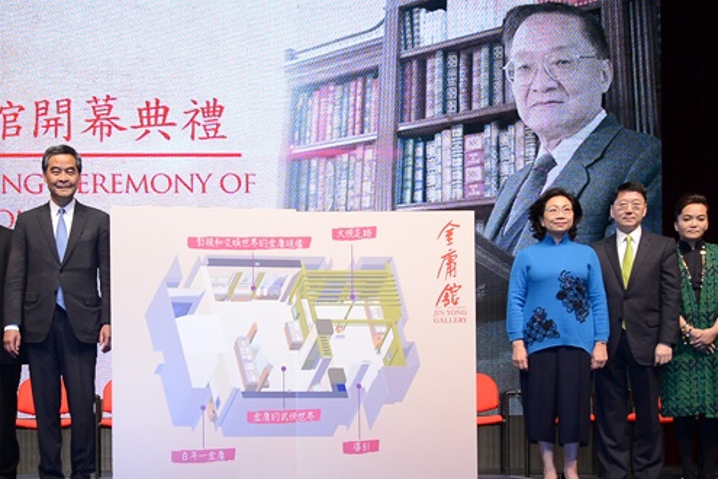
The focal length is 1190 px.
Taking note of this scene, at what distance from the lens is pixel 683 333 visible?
5.12 m

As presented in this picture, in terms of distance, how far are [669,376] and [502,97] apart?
293 centimetres

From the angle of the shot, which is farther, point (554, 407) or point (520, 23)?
point (520, 23)

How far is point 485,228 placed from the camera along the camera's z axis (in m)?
7.59

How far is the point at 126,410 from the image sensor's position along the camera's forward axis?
458 centimetres

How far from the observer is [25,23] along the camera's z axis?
736cm

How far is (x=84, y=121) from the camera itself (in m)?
7.34

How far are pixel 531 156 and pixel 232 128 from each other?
188 cm

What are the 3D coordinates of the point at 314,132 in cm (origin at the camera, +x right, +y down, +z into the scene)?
(-28, -67, 748)

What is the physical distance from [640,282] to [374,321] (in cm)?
116

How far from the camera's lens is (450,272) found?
192 inches

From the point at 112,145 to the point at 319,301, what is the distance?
10.0 feet

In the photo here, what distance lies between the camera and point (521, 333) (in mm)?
5024

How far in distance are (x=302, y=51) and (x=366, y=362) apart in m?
3.21

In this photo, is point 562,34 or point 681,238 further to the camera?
point 562,34

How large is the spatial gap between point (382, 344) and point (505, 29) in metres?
3.49

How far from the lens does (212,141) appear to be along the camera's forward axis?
24.3ft

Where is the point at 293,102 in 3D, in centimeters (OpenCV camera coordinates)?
(-41, -86, 747)

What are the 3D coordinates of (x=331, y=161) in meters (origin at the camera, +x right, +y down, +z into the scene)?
(-0.17, -0.48, 7.46)

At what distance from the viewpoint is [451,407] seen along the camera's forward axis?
4822 mm

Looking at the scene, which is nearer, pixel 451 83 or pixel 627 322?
pixel 627 322
